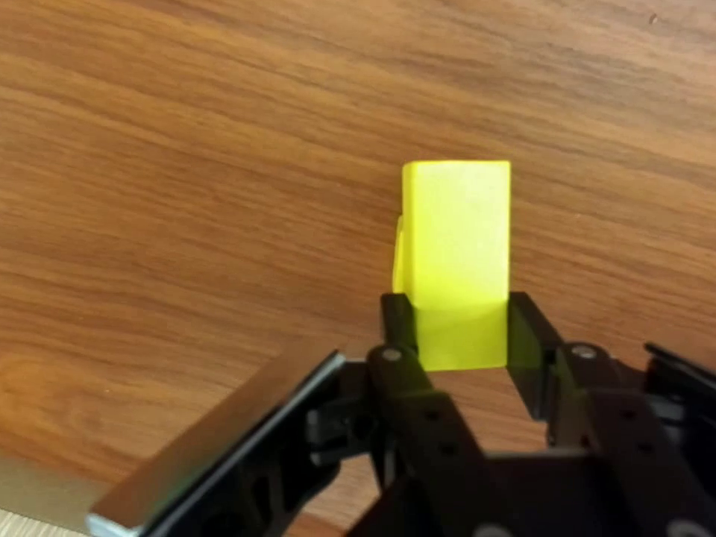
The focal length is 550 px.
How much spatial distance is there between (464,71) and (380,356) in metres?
0.110

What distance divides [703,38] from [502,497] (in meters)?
0.174

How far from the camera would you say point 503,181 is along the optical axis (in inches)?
5.97

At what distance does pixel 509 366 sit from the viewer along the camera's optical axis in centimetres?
16.3

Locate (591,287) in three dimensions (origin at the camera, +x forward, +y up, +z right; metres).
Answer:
(0.200, -0.007, 0.086)

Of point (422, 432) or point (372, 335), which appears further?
point (372, 335)

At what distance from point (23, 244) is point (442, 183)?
6.56 inches

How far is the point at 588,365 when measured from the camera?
121 mm

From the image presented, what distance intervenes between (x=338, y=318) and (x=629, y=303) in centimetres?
10.9

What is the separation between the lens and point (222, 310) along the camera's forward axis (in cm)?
21.5

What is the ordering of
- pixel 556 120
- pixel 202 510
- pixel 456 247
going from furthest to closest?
pixel 556 120 → pixel 456 247 → pixel 202 510

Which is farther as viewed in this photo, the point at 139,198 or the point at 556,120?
the point at 139,198

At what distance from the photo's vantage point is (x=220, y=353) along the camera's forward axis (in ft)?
0.721

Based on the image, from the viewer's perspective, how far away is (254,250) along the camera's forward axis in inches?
8.18

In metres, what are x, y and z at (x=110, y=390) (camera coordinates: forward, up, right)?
(0.228, -0.050, -0.102)

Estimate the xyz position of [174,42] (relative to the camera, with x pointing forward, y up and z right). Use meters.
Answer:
(0.192, 0.078, -0.064)

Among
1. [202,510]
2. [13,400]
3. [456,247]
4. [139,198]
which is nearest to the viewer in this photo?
[202,510]

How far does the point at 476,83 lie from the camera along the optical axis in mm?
186

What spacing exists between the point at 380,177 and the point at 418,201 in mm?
48

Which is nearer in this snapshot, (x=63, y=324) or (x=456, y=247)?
(x=456, y=247)

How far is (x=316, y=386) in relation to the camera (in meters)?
0.113

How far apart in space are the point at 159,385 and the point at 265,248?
2.93 inches

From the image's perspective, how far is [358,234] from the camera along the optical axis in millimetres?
203
